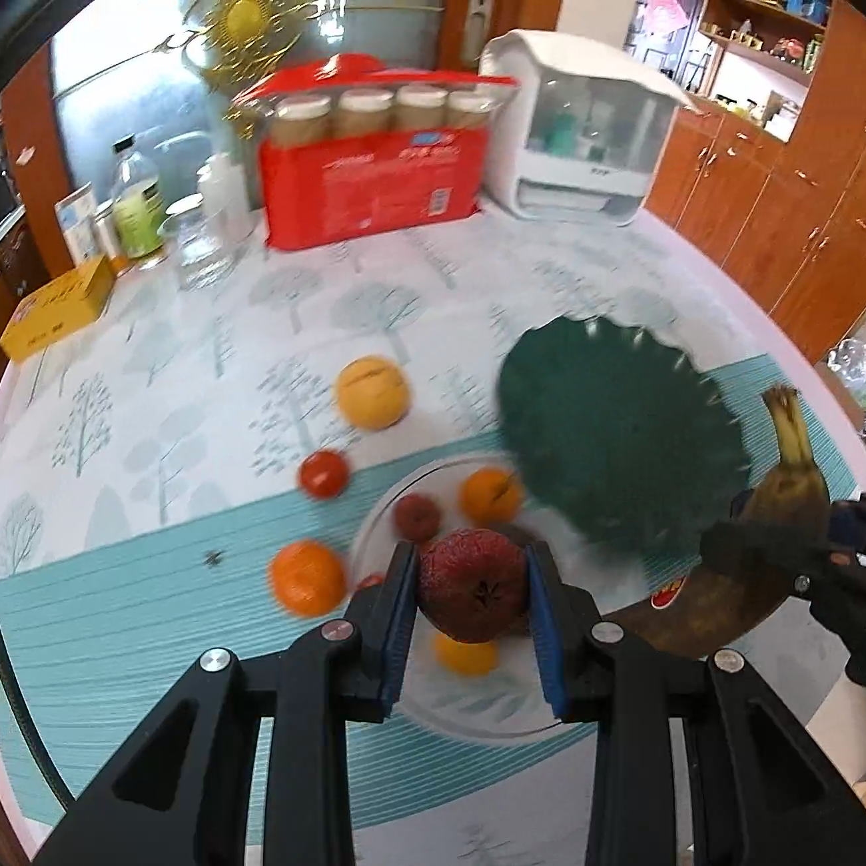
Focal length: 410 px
Operator: Given the orange @ <306, 578> and the white appliance @ <576, 145>, return the one farther from the camera.
Robot: the white appliance
Operator: From the camera's point of view, which is nearer: the dark green scalloped plate @ <617, 434> or the small red fruit @ <325, 470>?
Robot: the small red fruit
Operator: Judging from the image, how far is the small red fruit @ <325, 470> from the white appliance @ <576, 145>? (Unit: centimetres)
Robot: 54.4 cm
Operator: What width must the gripper clear to close on the small red fruit @ <325, 470>? (Unit: centimetres)
Robot: 3.4 cm
